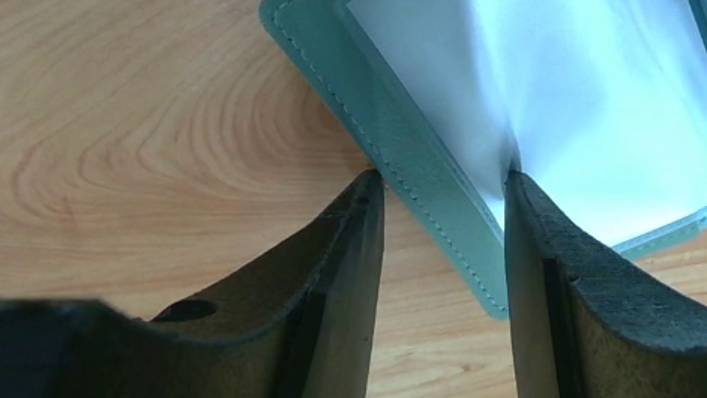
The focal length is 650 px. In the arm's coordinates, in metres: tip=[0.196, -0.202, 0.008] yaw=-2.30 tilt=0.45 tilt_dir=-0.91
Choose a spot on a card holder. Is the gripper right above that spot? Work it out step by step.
Card holder: pixel (554, 29)
Spot straight below the gripper: (442, 183)
Gap right in the picture ≈ 0.022 m
Gap up in the picture ≈ 0.037 m
Picture right, in the arm's axes = (cos(yaw), sin(yaw)) = (cos(-2.30), sin(-2.30)) = (-0.666, -0.746)
Picture up, in the arm's axes = (-sin(yaw), cos(yaw)) = (0.746, -0.666)
Move = gap right × picture right + gap up × picture up = 0.022 × (-0.666, -0.746) + 0.037 × (0.746, -0.666) = (0.013, -0.041) m
Goal = tip + move = (0.196, -0.202) + (0.013, -0.041) = (0.209, -0.243) m
Distance to move = √(0.013² + (-0.041)²) = 0.043 m
Lined up (within 0.02 m)? 0.043 ≥ 0.02, so no
